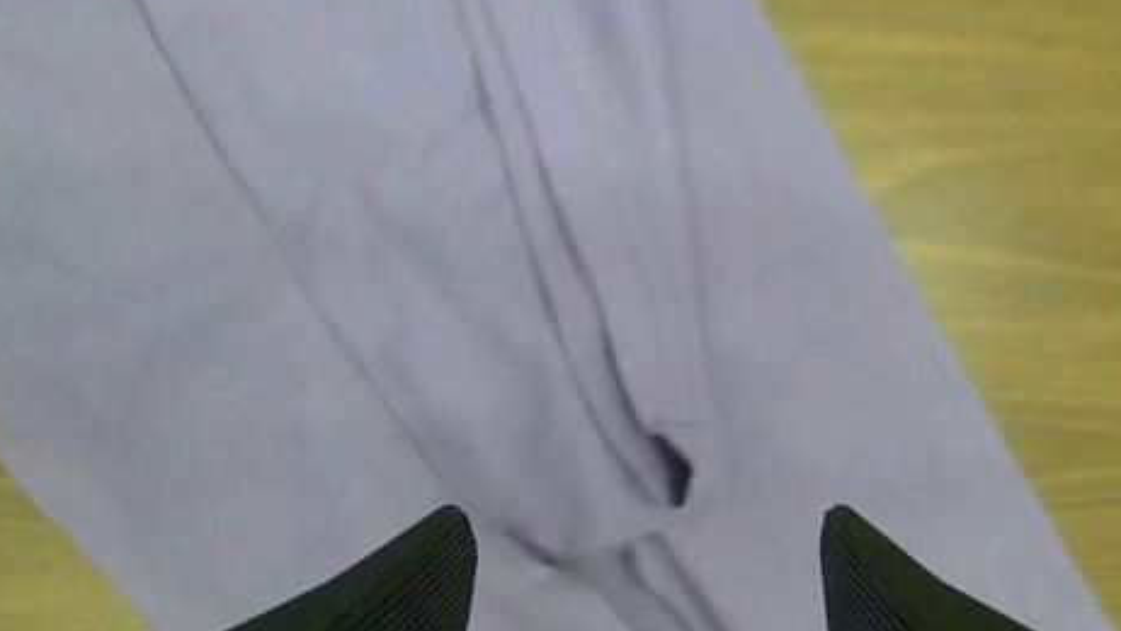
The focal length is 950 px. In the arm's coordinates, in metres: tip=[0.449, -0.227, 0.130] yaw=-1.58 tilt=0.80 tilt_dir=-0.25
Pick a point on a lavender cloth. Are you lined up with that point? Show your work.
Lavender cloth: pixel (370, 171)
Spot straight below the gripper: (561, 429)
Offset right in the image ≈ -0.046 m
Offset up in the image ≈ 0.067 m
Image right, in the arm's axes = (cos(yaw), sin(yaw)) = (cos(-1.58), sin(-1.58)) = (-0.009, -1.000)
Image up, in the arm's axes = (-sin(yaw), cos(yaw)) = (1.000, -0.009)
Move = offset right · image right + offset up · image up = -0.046 · (-0.009, -1.000) + 0.067 · (1.000, -0.009) = (0.067, 0.045) m
New position = tip + move = (0.449, -0.227) + (0.067, 0.045) = (0.516, -0.182) m
Distance to move = √(0.067² + 0.045²) = 0.081 m
Lined up (within 0.02 m)? 0.081 ≥ 0.02, so no
